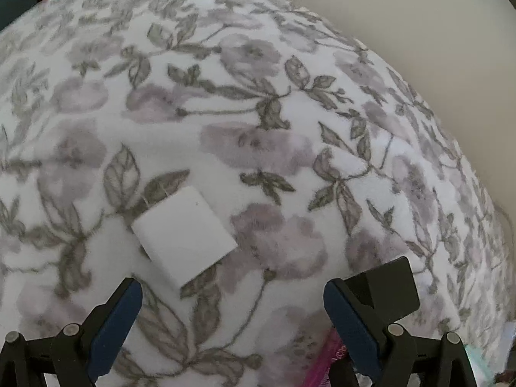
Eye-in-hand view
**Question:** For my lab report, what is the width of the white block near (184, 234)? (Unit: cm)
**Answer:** Around 4.0 cm

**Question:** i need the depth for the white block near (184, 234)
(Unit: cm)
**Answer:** Around 11.4 cm

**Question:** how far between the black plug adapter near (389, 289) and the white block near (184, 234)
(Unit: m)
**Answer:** Around 0.124 m

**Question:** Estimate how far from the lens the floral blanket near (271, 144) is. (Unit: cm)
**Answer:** Around 14.6 cm

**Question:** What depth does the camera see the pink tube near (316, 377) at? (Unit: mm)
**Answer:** Around 119 mm

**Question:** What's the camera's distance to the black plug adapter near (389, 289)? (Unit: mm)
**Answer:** Around 114 mm

